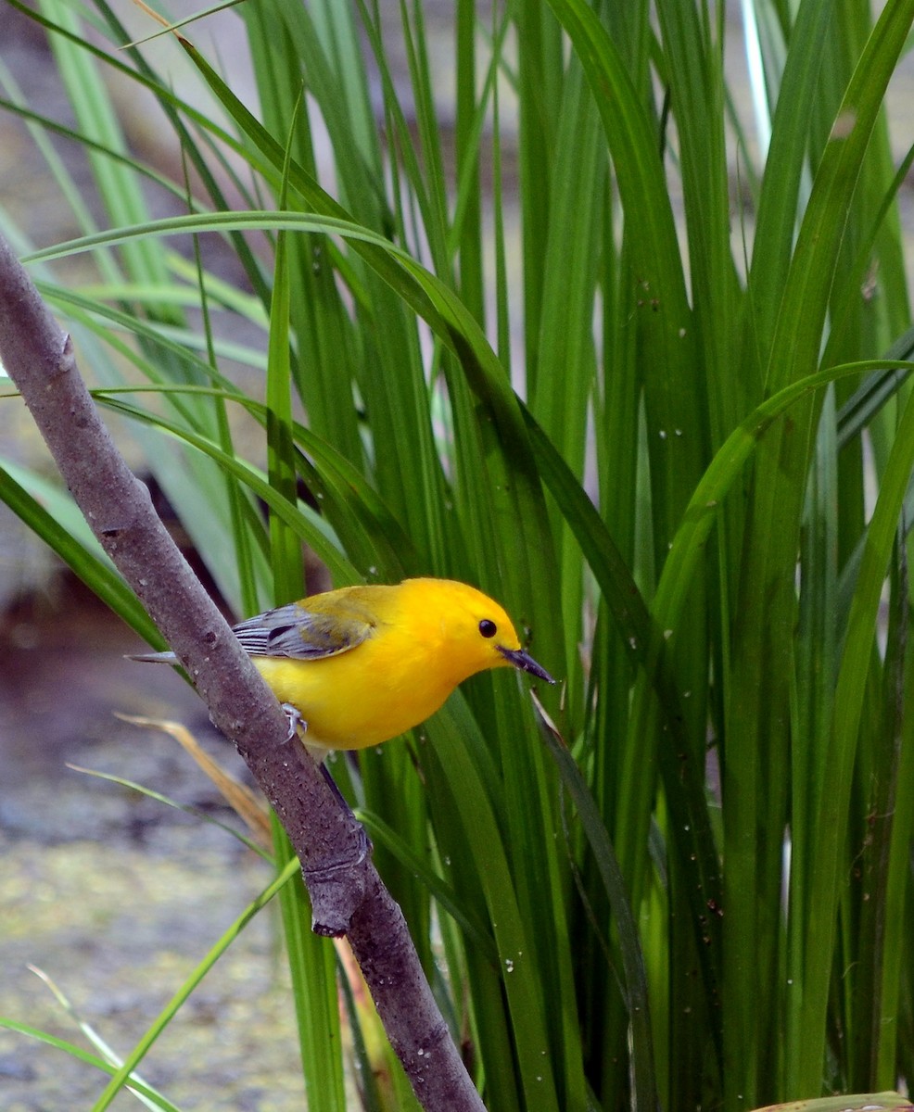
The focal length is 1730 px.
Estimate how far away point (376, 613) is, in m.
0.547
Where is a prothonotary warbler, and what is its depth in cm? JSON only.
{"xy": [377, 656], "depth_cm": 53.0}
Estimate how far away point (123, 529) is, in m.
0.416
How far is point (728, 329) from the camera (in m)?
0.525
